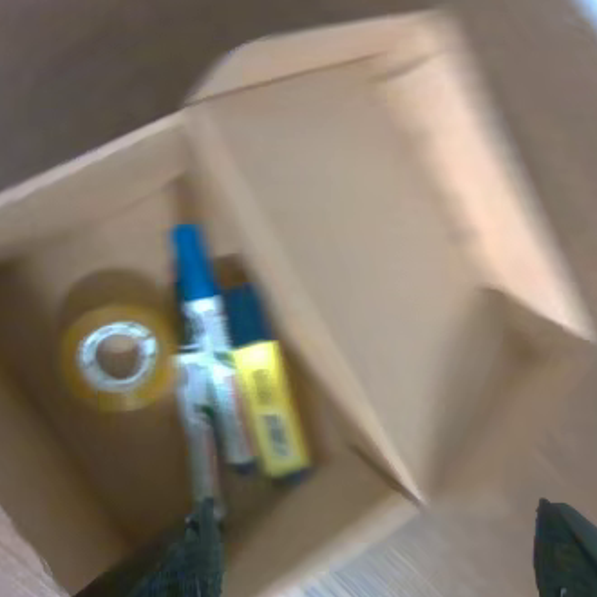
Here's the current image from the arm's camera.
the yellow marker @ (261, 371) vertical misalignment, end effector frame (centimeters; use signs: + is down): 9
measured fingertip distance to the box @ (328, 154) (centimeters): 21
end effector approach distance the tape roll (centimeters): 20
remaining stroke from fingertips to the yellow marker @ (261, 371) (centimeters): 21
